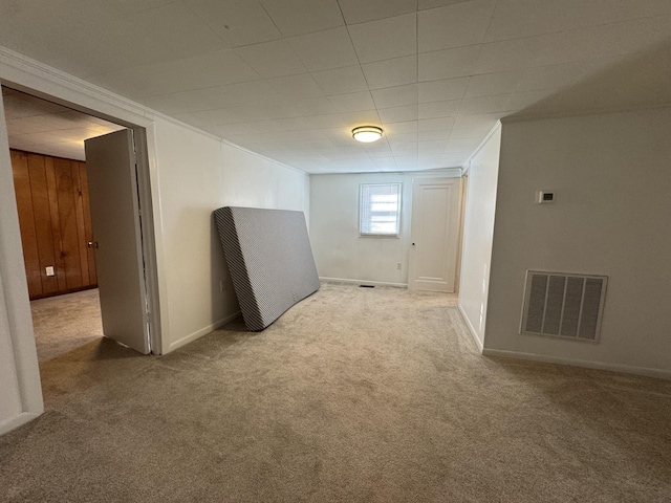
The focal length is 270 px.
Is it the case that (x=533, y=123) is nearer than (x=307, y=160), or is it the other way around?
(x=533, y=123)

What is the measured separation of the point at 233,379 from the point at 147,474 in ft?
2.76

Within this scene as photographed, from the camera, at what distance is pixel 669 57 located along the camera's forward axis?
1.49 meters

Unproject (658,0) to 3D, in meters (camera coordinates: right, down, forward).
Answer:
(1.29, -1.00, 1.08)

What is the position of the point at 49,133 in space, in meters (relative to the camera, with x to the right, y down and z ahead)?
(-3.19, -1.32, 3.03)

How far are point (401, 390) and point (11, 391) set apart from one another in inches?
99.6

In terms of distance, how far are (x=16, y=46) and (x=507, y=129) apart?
3401mm

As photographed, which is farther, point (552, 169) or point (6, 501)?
point (552, 169)

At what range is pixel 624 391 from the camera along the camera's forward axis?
210 cm

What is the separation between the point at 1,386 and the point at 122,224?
140 centimetres

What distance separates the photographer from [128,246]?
2537mm

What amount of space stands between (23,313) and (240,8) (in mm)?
2159

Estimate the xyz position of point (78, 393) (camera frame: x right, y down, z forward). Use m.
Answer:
(-1.91, 1.05, 2.01)

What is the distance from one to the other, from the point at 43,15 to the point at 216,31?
0.75m

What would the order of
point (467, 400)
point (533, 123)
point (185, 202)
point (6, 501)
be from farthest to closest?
point (185, 202) > point (533, 123) > point (467, 400) > point (6, 501)

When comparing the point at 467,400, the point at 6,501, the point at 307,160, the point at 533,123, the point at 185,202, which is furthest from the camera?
the point at 307,160

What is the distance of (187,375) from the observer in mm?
2258

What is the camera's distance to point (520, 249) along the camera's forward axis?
250 centimetres

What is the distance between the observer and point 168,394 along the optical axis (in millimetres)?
2008

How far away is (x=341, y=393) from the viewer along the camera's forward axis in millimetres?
2061

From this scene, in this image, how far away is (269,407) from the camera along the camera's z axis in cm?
190

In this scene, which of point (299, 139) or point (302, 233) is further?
point (302, 233)

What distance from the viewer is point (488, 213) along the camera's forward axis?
2.76 meters
